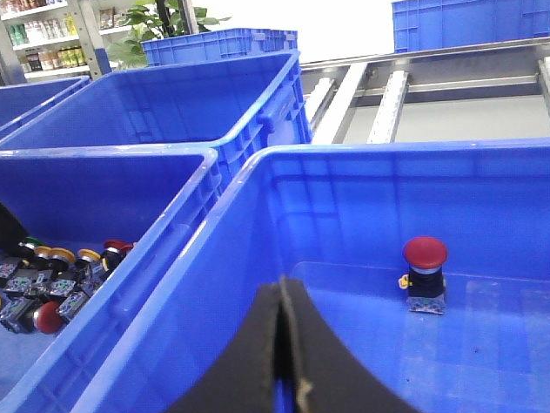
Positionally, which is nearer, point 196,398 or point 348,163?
point 196,398

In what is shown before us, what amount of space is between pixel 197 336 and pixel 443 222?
0.250 metres

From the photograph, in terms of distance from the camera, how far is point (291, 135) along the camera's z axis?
2.171 feet

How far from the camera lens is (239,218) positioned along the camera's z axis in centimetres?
38.8

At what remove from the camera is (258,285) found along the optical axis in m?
0.429

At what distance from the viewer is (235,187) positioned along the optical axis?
38.8 centimetres

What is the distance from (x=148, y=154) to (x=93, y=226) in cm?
18.9

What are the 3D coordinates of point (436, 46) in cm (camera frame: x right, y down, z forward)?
(42.7, -42.2, 112.5)

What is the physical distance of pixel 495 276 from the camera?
1.407 ft

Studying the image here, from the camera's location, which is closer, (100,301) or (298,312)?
(298,312)

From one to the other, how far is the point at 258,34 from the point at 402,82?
28.15 inches

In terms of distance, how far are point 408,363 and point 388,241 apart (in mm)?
121

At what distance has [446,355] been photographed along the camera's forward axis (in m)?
0.381

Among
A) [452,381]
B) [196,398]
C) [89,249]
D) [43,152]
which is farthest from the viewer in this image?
[89,249]

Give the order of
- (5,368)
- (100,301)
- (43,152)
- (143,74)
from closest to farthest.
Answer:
(100,301), (5,368), (43,152), (143,74)

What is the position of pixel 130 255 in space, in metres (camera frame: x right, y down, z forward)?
(-0.114, 0.039, 0.340)

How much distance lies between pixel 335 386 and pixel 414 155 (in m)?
0.336

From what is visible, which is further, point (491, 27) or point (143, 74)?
point (491, 27)

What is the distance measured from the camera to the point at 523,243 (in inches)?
15.55

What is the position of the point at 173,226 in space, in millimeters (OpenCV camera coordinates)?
(-90, 18, 378)

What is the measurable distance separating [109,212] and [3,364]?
0.692ft

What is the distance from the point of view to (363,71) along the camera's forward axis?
921 millimetres

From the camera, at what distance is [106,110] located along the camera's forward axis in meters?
0.814
